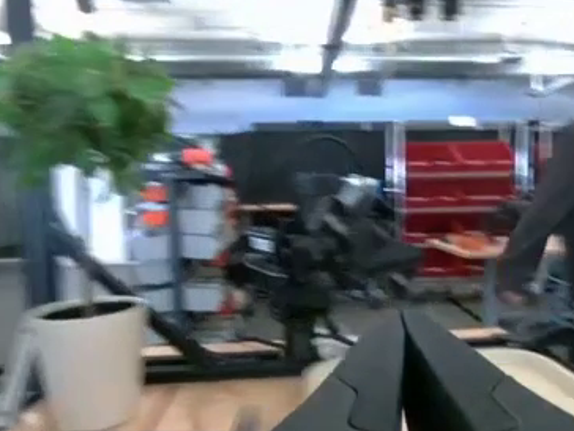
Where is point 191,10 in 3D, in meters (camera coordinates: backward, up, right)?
(-4.059, 1.557, -0.706)

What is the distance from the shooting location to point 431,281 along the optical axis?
4221 mm

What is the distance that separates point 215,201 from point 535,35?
3120 millimetres

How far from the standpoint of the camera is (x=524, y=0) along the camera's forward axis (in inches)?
147.68

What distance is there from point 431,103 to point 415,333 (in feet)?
16.524

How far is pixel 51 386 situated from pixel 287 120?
4.433 m

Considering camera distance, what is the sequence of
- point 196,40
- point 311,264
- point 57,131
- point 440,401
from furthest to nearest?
point 196,40 > point 311,264 > point 57,131 > point 440,401

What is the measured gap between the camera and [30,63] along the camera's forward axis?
1.835 feet

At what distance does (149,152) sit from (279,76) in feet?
14.704

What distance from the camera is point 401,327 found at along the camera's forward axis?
93 mm

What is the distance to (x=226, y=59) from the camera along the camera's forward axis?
15.434ft

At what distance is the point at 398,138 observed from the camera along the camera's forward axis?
15.024 feet

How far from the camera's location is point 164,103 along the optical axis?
0.612 meters

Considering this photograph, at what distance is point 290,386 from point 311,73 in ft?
14.811

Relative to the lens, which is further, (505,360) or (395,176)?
(395,176)

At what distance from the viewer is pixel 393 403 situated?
0.207 feet

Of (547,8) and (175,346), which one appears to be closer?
(175,346)

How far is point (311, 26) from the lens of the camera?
4209mm

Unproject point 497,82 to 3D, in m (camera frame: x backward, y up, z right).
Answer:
(-4.778, 1.287, 2.050)

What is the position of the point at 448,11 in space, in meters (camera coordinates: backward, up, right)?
(-3.922, 1.591, 1.273)

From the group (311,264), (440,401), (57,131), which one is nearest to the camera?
(440,401)

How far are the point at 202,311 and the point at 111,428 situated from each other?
259.6 cm
